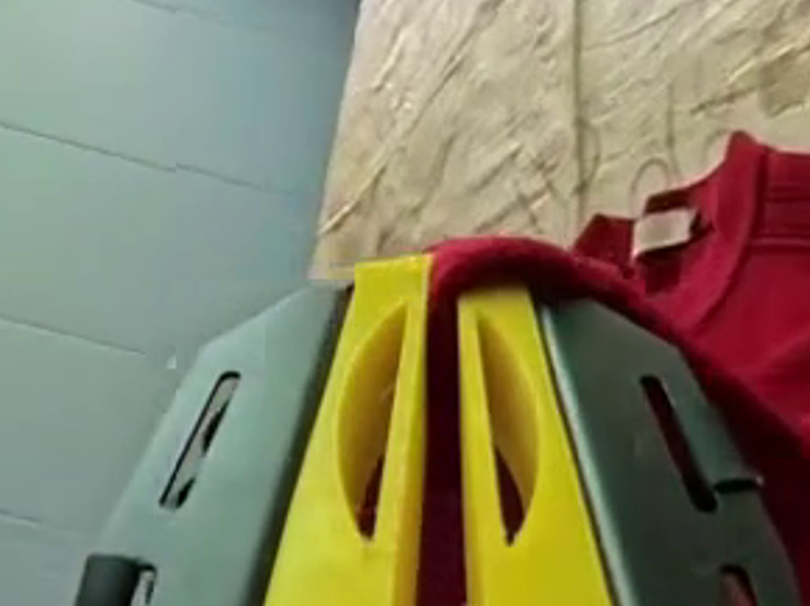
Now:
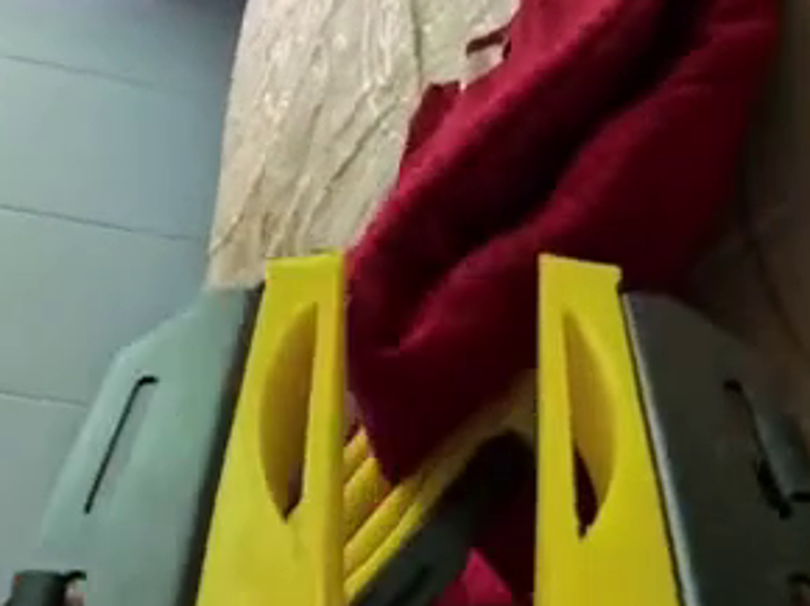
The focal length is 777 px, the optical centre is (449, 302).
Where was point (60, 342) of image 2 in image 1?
[162, 295]
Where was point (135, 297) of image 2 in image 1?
[241, 253]
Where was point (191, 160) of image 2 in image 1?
[306, 113]
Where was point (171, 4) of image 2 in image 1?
out of view
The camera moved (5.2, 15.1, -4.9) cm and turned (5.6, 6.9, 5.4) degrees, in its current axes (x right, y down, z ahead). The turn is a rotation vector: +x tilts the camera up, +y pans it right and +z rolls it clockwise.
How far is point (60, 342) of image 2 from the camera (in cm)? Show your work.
In image 1: (162, 295)
Lens distortion: too large to triangulate
Depth by eye ≈ 197.7 cm
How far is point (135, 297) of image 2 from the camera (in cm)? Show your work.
In image 1: (241, 253)
Lens distortion: too large to triangulate
Depth by eye ≈ 212.7 cm
